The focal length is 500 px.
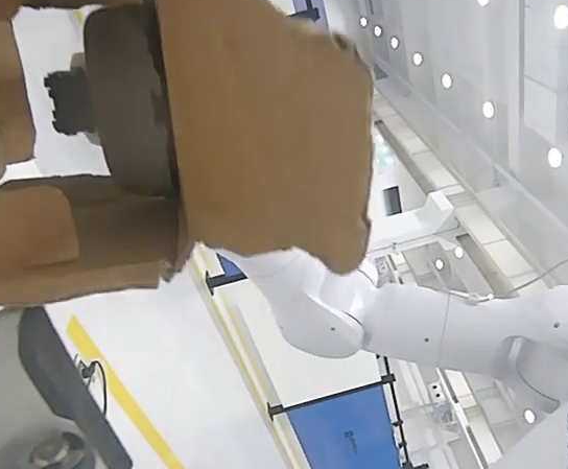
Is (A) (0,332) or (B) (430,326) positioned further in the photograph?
(B) (430,326)

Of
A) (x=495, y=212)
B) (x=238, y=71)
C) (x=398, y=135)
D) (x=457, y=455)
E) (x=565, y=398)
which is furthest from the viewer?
(x=398, y=135)

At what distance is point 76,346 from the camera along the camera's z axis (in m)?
1.742

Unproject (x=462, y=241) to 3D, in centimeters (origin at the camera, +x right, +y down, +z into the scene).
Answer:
(230.6, 7.8, 634.9)

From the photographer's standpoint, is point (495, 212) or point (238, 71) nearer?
point (238, 71)

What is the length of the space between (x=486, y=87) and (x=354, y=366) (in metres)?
4.129

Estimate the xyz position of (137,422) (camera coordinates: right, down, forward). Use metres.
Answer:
(-0.584, 0.739, 1.957)

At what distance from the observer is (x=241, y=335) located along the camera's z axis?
386.3cm

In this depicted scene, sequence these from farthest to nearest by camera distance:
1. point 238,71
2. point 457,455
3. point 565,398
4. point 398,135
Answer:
point 398,135 → point 457,455 → point 565,398 → point 238,71

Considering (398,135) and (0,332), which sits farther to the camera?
(398,135)

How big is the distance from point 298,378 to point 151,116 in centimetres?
384.7

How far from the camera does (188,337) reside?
289.7cm

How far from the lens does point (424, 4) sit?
6864mm

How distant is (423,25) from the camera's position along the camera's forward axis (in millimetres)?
7005

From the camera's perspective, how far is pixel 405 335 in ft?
1.679

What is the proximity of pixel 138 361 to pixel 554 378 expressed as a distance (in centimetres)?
193.2

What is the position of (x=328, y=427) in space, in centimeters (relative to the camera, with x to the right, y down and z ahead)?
(33.4, 149.6, 372.6)

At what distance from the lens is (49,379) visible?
9.0cm

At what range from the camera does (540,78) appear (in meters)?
5.221

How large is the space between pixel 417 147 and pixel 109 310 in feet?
19.517

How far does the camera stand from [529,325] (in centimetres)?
50.2

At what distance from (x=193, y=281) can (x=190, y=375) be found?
2.619 feet

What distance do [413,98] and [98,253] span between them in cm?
788.2
